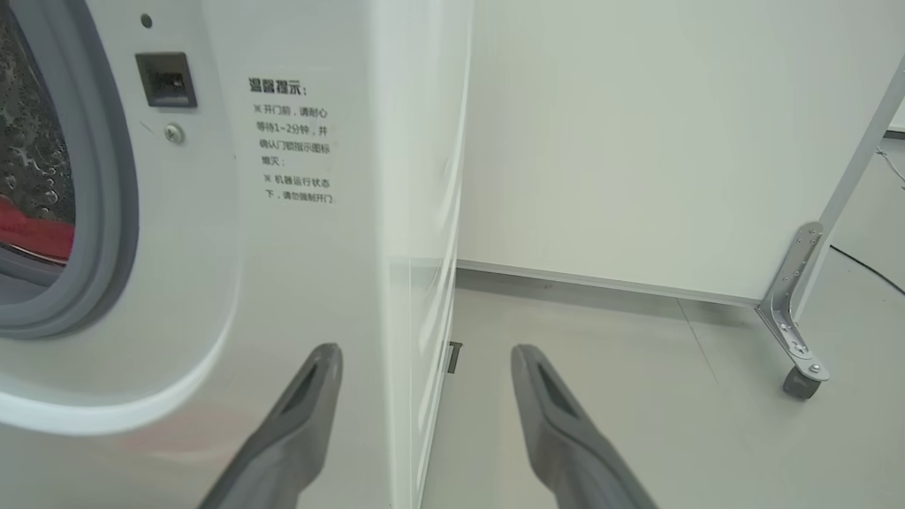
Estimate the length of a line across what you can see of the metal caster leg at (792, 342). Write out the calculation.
Real span ≈ 22.9 cm
Edges: (789, 249), (795, 396)
Span in the image = sqrt((795 - 789)^2 + (396 - 249)^2) = 147 px
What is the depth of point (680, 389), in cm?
66.6
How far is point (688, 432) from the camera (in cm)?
60.0
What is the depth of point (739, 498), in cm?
51.7
